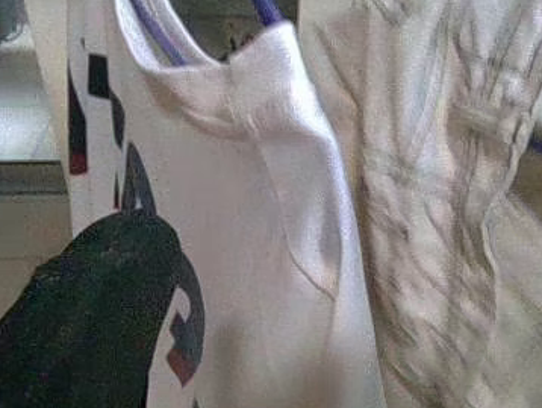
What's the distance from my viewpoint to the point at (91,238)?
About 9 cm
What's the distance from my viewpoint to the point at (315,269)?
About 15 cm
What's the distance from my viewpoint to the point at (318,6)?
About 66 cm
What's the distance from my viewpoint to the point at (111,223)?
About 9 cm
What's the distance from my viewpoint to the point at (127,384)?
About 8 cm
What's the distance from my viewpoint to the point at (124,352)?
About 8 cm
